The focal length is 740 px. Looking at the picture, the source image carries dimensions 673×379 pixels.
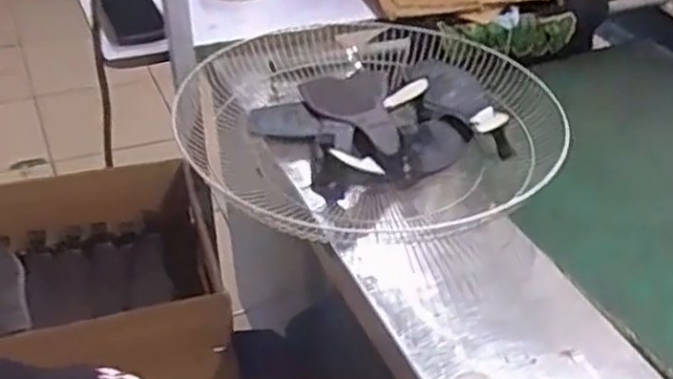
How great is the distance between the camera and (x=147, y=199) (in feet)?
3.621

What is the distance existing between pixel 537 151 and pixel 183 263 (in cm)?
62.3

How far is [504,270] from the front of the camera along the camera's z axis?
73.2 centimetres

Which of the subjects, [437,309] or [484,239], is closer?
[437,309]

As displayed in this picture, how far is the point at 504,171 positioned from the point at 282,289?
3.352 feet

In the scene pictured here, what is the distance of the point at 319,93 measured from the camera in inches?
38.37

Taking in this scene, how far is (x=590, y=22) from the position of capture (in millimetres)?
1275

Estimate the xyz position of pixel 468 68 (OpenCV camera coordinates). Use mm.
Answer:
(175, -160, 963)

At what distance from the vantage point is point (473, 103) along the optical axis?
925mm

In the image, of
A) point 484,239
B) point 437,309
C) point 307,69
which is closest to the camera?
point 437,309

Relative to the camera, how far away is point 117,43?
1.053m

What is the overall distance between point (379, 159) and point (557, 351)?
0.976 ft

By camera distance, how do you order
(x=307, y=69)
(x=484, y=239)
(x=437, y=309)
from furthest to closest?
1. (x=307, y=69)
2. (x=484, y=239)
3. (x=437, y=309)

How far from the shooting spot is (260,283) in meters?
1.761

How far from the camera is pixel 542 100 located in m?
0.857

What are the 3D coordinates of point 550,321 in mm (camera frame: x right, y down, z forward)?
(200, 123, 672)

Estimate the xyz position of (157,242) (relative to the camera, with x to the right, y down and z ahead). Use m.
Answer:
(-0.266, 0.080, 1.141)

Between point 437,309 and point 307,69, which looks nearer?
point 437,309

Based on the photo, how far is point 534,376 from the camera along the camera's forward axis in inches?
24.40

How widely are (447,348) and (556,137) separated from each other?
0.904ft

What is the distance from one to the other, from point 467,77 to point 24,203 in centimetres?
63.5

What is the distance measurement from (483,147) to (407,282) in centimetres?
23.7
